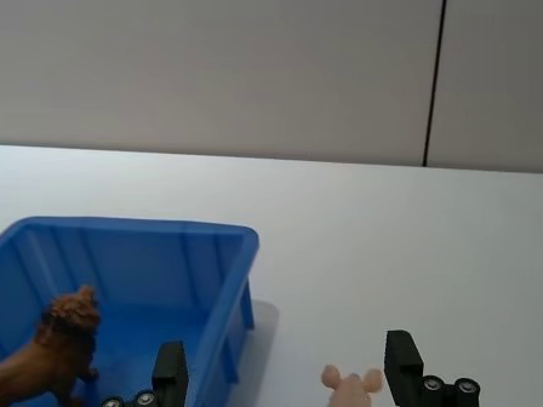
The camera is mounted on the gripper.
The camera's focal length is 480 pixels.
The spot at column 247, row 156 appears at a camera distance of 57.4 cm.
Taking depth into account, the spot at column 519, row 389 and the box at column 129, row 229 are 26.5 cm apart.
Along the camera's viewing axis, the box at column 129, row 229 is 32.0 cm out.
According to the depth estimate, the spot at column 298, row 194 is 48.3 cm from the camera.
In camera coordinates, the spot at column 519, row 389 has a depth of 27.9 cm.
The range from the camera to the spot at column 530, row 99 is 46.4 cm.
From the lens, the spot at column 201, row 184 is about 51.1 cm away.
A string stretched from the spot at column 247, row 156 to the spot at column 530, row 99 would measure 30.3 cm.
